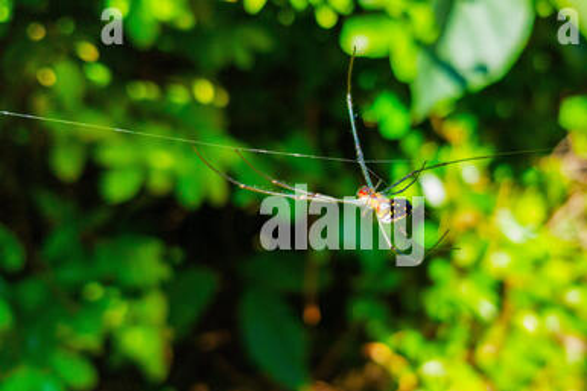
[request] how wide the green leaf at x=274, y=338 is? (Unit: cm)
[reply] approximately 3.0 cm
